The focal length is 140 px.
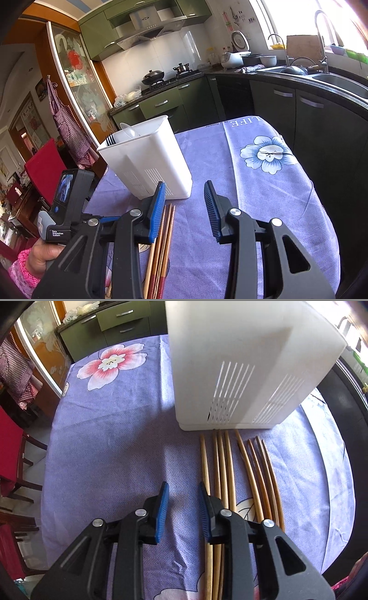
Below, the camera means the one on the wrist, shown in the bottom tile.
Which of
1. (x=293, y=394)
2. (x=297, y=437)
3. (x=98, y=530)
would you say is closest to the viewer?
(x=98, y=530)

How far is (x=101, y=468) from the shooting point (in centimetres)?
14.5

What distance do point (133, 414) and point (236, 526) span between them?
167 mm

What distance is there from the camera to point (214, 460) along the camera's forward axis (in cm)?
14.7

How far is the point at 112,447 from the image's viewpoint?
0.154 m

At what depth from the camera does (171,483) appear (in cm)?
14.0

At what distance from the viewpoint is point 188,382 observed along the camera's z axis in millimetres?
89

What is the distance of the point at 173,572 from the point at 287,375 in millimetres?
205

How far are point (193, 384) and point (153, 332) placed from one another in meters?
1.604

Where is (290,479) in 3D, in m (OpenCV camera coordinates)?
(0.138, 0.036, 0.140)

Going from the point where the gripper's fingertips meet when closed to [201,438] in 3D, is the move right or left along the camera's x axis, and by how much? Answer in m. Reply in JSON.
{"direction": "right", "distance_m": 0.020}

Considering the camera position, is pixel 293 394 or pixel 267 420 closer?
pixel 293 394

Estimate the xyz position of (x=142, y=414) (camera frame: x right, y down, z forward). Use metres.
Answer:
(-0.052, -0.047, 0.171)

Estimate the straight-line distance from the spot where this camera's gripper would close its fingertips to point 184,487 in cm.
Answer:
0.9

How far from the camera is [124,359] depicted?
224 mm

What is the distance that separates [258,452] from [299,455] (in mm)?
75

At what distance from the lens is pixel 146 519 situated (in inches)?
3.00

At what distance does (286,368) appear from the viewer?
2.61 inches

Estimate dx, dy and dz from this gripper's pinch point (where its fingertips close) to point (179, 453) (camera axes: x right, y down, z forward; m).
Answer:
(-0.003, -0.032, 0.021)

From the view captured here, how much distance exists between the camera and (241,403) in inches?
4.40

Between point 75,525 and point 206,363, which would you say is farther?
point 75,525

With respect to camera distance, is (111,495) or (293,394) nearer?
(293,394)

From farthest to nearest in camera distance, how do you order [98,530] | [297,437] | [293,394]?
[297,437] → [293,394] → [98,530]

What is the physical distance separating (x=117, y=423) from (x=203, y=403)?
0.114 meters

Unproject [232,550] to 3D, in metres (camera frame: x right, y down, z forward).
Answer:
(0.022, 0.045, 0.050)

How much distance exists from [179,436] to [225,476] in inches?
2.58

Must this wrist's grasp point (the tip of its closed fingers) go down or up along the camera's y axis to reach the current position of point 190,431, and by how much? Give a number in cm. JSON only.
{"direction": "up", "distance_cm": 5.8}
